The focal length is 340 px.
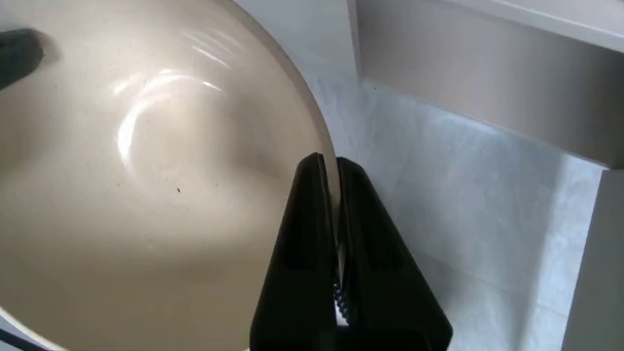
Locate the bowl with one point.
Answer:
[132,168]

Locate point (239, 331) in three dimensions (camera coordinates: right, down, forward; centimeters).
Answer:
(-3.0, 6.4, 13.7)

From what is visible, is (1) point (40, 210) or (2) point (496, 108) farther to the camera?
(2) point (496, 108)

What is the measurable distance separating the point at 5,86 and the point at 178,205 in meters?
0.082

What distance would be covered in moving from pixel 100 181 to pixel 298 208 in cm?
12.0

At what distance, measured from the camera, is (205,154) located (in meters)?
0.161

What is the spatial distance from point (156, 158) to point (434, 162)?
20.96 inches

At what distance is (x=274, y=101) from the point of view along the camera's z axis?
0.140m

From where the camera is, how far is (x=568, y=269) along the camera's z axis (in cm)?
57.8

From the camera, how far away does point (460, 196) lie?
60.5 centimetres

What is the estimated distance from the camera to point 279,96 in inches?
5.42

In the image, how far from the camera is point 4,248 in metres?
0.134

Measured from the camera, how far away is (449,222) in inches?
24.14

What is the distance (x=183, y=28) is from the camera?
134 mm

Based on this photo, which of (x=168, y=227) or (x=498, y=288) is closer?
(x=168, y=227)

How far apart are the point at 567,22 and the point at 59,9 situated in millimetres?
276

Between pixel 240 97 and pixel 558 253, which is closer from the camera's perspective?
pixel 240 97

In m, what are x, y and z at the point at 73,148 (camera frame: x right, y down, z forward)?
(-0.114, -0.013, 0.157)
